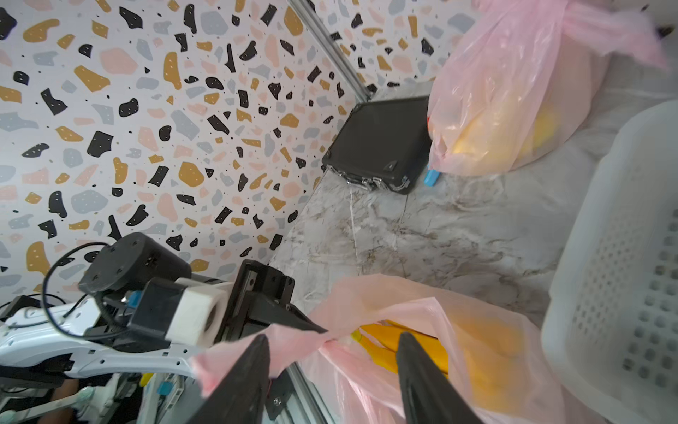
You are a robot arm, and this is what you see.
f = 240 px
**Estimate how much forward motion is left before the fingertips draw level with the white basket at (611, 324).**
About 10.8 cm

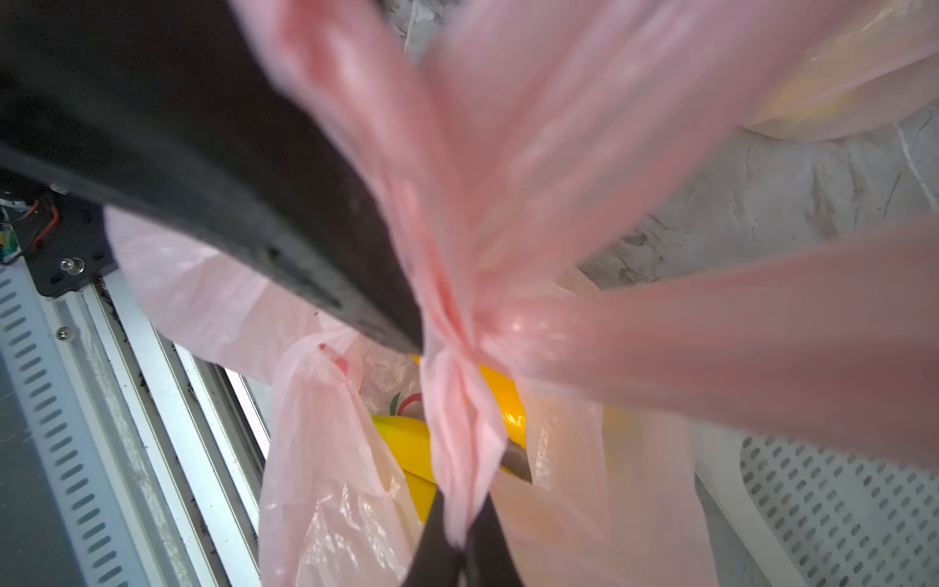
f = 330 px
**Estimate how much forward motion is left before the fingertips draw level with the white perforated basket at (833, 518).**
About 9.4 cm

